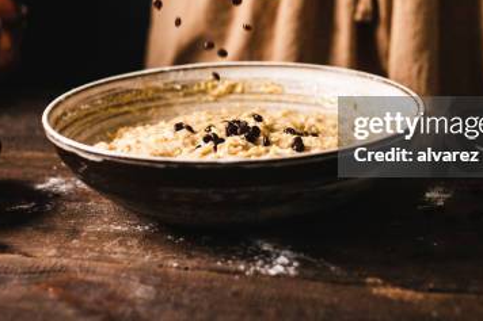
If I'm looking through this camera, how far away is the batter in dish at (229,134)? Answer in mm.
880 mm

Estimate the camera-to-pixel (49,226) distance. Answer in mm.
852 mm

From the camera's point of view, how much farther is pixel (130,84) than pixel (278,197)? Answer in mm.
186 mm

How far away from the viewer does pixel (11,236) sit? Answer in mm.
838 mm

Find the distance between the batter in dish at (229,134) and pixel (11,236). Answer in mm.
161 mm

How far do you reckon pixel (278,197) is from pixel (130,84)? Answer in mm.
226 mm

